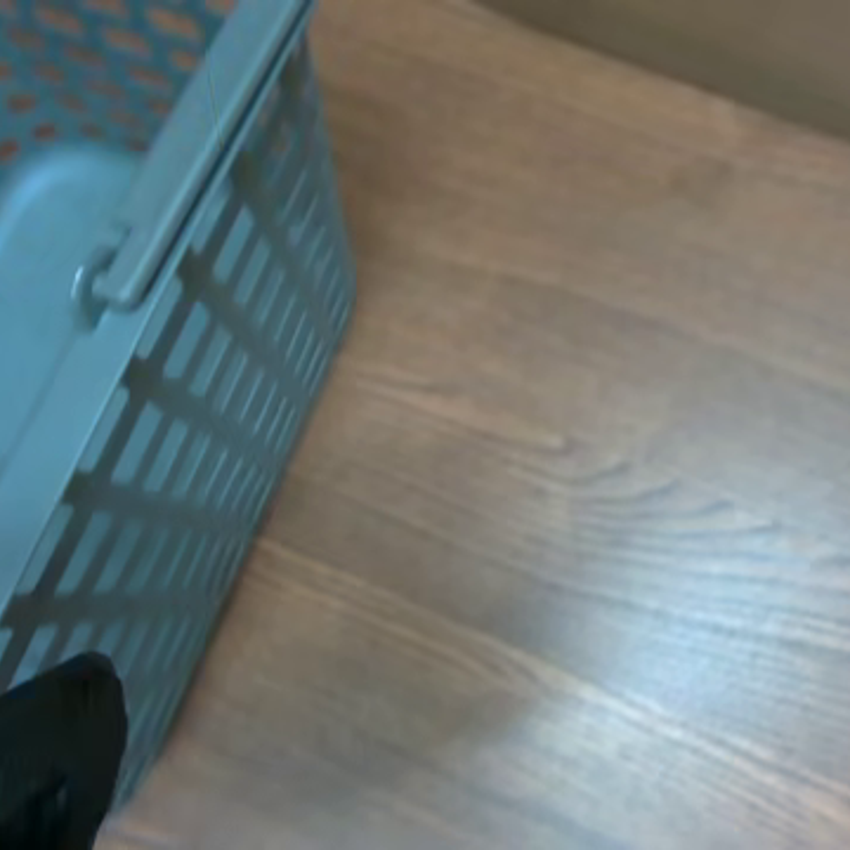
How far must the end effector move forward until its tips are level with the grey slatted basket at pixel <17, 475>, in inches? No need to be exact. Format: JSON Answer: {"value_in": 3}
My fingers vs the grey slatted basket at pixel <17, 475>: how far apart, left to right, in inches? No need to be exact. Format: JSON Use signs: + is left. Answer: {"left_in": 4}
